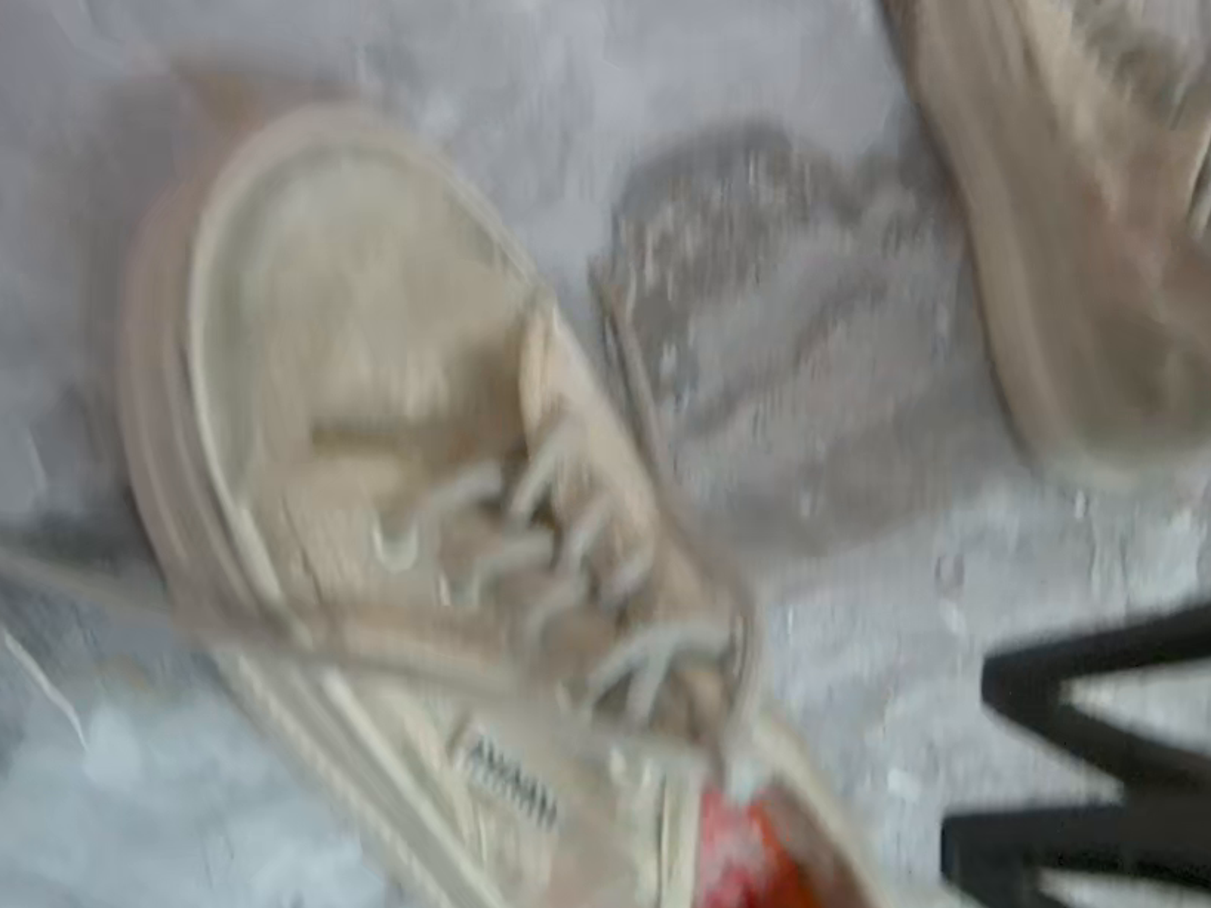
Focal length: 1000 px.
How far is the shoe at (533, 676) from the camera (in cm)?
19.5
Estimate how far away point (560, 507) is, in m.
0.201
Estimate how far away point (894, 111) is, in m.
0.359
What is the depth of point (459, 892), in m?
0.195
